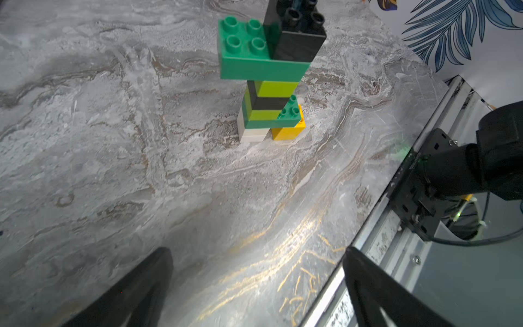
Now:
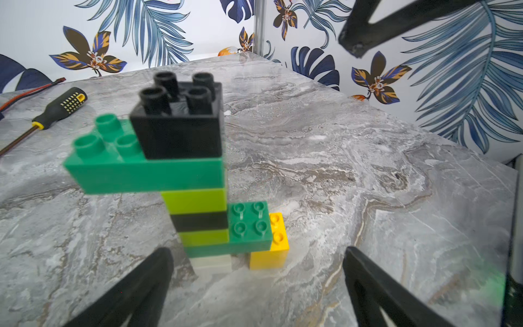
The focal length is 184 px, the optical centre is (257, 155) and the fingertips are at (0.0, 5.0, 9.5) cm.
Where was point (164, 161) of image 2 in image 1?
[279, 61]
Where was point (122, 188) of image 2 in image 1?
[246, 76]
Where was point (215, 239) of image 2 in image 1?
[270, 116]
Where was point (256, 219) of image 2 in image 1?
[291, 106]
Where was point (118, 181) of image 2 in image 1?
[247, 71]
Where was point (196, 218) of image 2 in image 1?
[269, 102]
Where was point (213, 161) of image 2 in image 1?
[305, 66]
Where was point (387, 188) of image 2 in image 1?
[365, 93]
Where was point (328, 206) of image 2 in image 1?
[324, 103]
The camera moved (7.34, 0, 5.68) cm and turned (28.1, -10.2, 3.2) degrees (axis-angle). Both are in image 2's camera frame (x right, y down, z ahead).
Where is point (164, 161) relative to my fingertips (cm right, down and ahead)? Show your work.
In image 1: (279, 61)
Lens distortion: small
Corrected for the turn = (279, 61) rotated by (-28.1, 10.2, -3.2) degrees = (307, 155)
Parallax in x = 307 − 164 = 143 px
Pixels from centre = 307 − 257 = 50 px
Depth = (focal length × move right − pixels from centre × move ahead) ÷ parallax = (184 × 7.34 − 50 × 5.68) ÷ 143 = (1350.56 − 284) ÷ 143 = 1066.56 ÷ 143 = 7.5 cm
Right of the camera = (x − centre x) × depth ÷ focal length = (164 − 257) × 7.5 ÷ 184 = -3.8 cm
Down from the camera = (y − centre y) × depth ÷ focal length = (161 − 155) × 7.5 ÷ 184 = 0.2 cm
Offset = (right, down, depth) − fingertips = (-3.8, 0.2, 7.5) − (0.0, 5.0, 9.5) = (-3.8, -4.8, -2.0) cm
Between the fingers? no
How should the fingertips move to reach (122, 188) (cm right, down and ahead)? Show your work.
In image 1: (246, 76)
Lens distortion: small
Corrected for the turn = (246, 76) rotated by (-28.1, 10.2, -3.2) degrees = (277, 170)
Parallax in x = 277 − 122 = 155 px
Pixels from centre = 277 − 257 = 20 px
Depth = (focal length × move right − pixels from centre × move ahead) ÷ parallax = (184 × 7.34 − 20 × 5.68) ÷ 155 = (1350.56 − 113.6) ÷ 155 = 1236.96 ÷ 155 = 8.0 cm
Right of the camera = (x − centre x) × depth ÷ focal length = (122 − 257) × 8.0 ÷ 184 = -5.9 cm
Down from the camera = (y − centre y) × depth ÷ focal length = (188 − 155) × 8.0 ÷ 184 = 1.4 cm
Offset = (right, down, depth) − fingertips = (-5.9, 1.4, 8.0) − (0.0, 5.0, 9.5) = (-5.9, -3.6, -1.5) cm
Between the fingers? no
